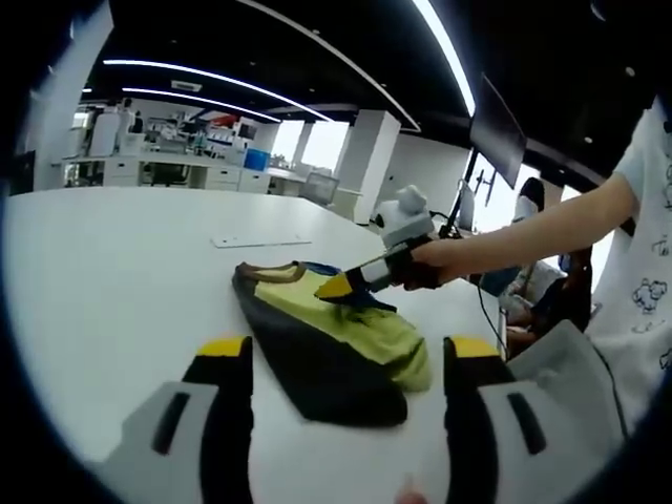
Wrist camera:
Looking through the camera, the point at [161, 224] is about 0.42 meters away.
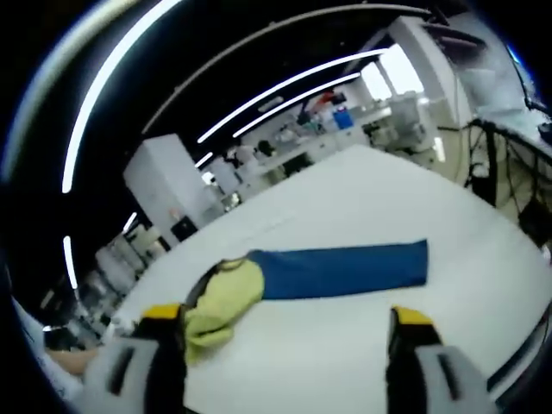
Looking through the camera, the point at [343, 349] is about 0.18 meters away.
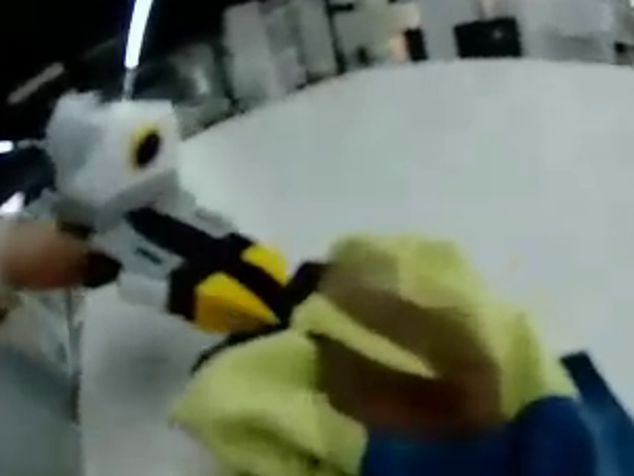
Looking through the camera, the point at [574, 135] is about 0.45 meters away.
